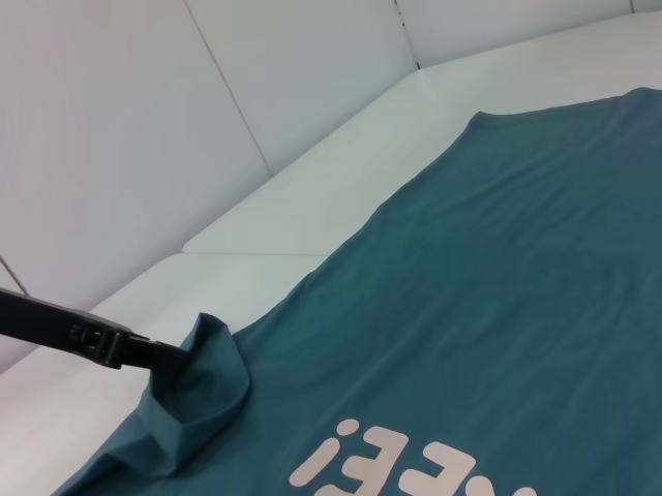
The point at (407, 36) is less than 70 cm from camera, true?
no
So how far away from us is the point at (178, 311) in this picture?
around 66.2 cm
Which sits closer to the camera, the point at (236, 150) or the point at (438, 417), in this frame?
the point at (438, 417)
